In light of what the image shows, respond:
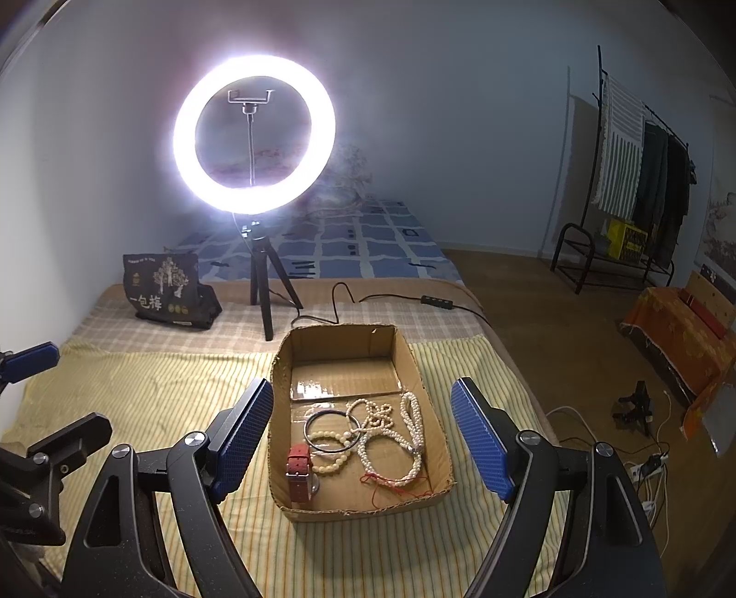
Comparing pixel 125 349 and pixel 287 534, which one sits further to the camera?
pixel 125 349

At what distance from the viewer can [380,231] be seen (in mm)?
1062

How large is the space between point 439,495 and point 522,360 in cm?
91.4

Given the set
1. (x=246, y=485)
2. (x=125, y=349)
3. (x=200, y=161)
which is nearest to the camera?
(x=246, y=485)

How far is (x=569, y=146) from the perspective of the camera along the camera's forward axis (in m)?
1.36

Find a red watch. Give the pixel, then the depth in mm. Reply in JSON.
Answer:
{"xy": [299, 468], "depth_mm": 226}

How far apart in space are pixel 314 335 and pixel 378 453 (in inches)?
7.53

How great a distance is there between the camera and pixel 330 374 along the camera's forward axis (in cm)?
40.4

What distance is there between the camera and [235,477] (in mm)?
70

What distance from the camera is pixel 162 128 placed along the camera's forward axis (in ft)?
2.24

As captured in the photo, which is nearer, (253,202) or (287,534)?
(287,534)

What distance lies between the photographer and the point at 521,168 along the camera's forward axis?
1.49 m

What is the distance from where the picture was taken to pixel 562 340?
1.03m

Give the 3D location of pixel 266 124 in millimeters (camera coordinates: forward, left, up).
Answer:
(344, 143, 271)

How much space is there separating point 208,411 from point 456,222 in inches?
68.89

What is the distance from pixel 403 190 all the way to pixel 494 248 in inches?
30.45

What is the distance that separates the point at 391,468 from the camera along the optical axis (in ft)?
0.92

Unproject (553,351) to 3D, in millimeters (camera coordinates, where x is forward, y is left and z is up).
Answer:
(976, -795, -189)
